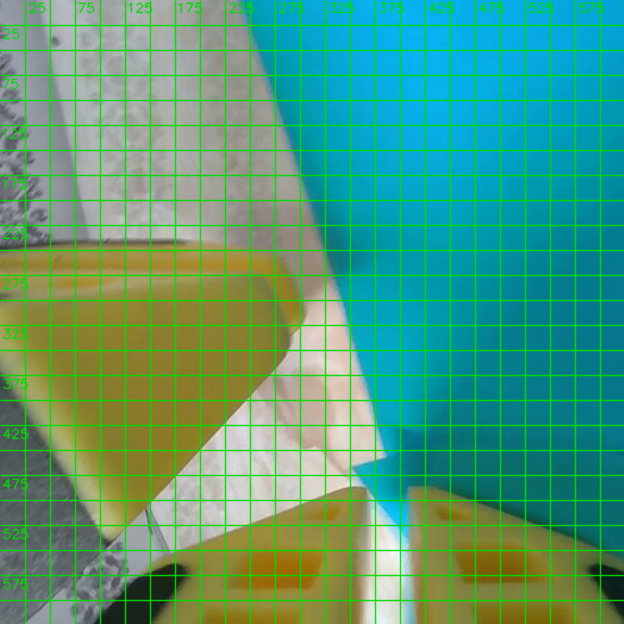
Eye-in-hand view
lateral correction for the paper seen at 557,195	Right.
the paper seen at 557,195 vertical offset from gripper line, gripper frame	Up 6 cm.
